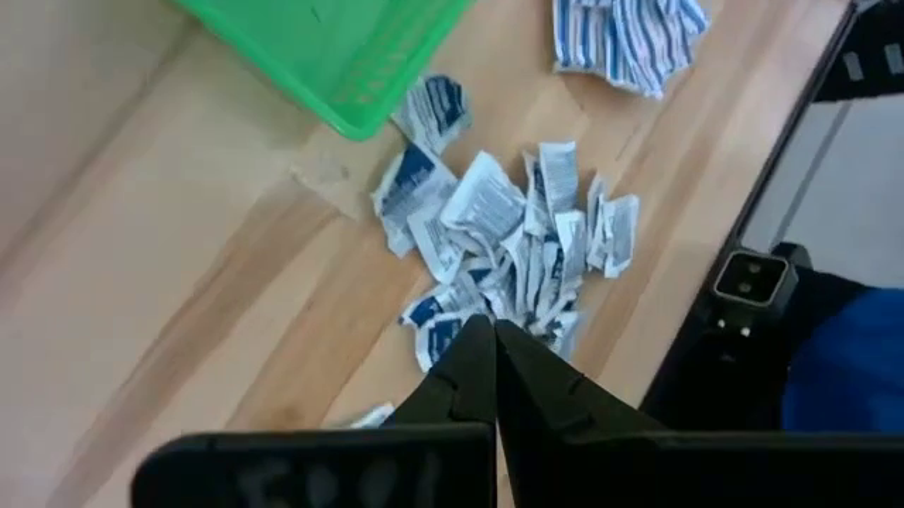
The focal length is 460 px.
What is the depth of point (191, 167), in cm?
18.2
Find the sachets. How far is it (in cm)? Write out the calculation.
Position in the image: (493, 242)
Opposite edges: (420, 367), (530, 153)
Size in the image = √((530 - 420)² + (367 - 153)²) = 241 px
Actual size ≈ 13.5 cm
Depth = focal length · actual size / size in the image = 460 · 13.5 / 241 = 25.8 cm
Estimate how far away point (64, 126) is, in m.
0.160
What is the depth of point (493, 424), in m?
0.063
